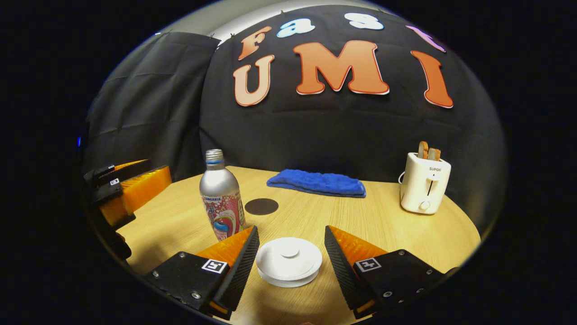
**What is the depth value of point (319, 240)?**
24.5cm

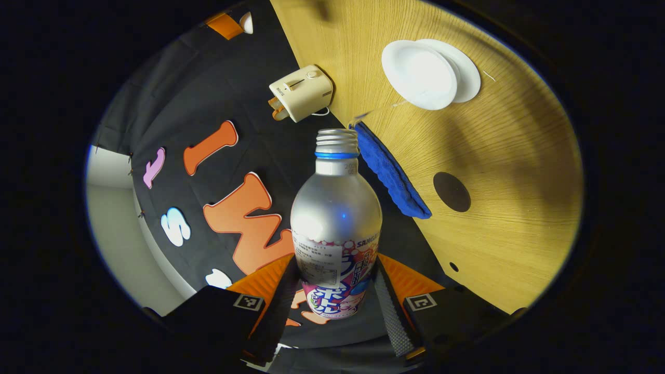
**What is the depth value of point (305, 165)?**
57.8cm

